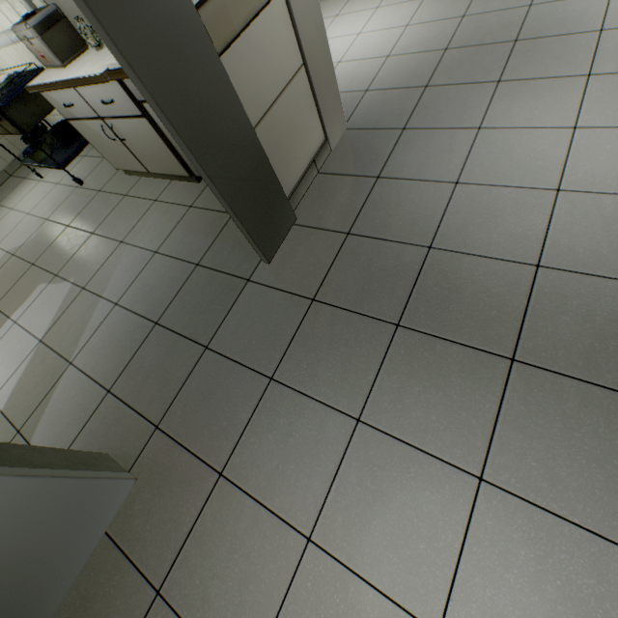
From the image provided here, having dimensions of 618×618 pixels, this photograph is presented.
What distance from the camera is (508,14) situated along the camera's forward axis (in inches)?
99.3

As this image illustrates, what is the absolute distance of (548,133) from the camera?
1.82 metres

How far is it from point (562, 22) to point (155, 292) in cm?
357

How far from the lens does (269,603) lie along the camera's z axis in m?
1.18

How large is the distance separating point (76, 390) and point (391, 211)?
234 cm

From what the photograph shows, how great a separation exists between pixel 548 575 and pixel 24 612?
2.01 metres

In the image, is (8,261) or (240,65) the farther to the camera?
(8,261)

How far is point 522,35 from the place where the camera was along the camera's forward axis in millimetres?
2338

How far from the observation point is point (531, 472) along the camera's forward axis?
1120 millimetres

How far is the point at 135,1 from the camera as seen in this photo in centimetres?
104

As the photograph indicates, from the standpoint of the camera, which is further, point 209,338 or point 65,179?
point 65,179

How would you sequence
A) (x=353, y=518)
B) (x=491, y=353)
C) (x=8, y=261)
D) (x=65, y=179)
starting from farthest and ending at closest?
(x=65, y=179) > (x=8, y=261) > (x=491, y=353) > (x=353, y=518)

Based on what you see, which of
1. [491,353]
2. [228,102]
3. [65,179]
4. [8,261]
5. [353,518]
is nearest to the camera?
[353,518]

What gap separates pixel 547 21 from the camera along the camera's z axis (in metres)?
2.32

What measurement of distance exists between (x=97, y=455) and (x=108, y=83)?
7.76 feet

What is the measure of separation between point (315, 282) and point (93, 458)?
58.6 inches

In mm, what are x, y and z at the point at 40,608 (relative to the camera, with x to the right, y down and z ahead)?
(-1161, 1294, 1334)

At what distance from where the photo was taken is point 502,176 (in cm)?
178

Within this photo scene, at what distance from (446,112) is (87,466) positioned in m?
3.04

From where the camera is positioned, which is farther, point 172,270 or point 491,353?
point 172,270

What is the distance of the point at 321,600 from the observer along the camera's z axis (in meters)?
1.14

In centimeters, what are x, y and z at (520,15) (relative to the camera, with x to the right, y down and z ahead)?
(169, -233, 246)

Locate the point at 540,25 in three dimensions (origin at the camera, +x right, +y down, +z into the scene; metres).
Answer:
(1.74, -2.13, 2.33)
